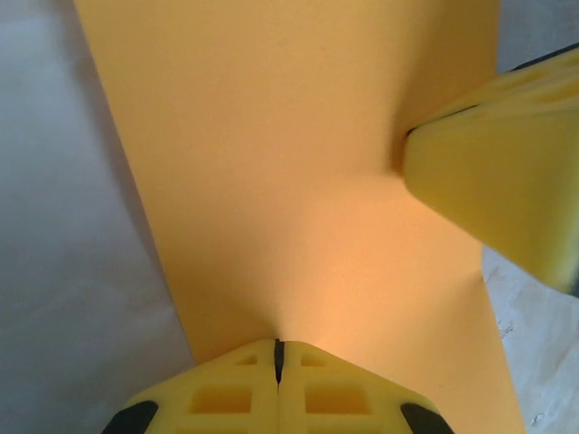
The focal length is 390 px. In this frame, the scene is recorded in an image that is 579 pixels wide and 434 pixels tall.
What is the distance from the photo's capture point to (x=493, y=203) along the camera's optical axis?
7.8cm

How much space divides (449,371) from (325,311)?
2.66 inches

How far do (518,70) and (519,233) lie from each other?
0.05m

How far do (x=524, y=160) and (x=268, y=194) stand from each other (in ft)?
0.16

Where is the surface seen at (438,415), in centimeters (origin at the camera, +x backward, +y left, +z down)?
(-6.2, -2.4, 3.2)

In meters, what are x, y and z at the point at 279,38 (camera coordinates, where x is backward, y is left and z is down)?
(-0.078, 0.002, -0.036)

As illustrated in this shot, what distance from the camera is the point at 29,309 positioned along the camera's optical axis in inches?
2.52

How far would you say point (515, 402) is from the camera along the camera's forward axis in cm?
17.3

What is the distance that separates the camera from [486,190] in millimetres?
79

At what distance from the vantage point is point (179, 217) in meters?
0.07

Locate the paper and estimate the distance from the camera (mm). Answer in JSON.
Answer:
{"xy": [272, 275], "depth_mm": 89}

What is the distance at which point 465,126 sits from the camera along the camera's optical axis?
80 millimetres

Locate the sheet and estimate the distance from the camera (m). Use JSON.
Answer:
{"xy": [301, 176], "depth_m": 0.087}

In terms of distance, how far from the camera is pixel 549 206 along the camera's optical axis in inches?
2.72

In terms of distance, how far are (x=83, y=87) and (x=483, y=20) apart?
4.31 inches

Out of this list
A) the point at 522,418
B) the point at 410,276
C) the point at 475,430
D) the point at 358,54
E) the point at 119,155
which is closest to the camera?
the point at 119,155

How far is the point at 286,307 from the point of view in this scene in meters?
0.09

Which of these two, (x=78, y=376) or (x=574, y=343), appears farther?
(x=574, y=343)

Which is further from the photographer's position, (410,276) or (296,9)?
(410,276)
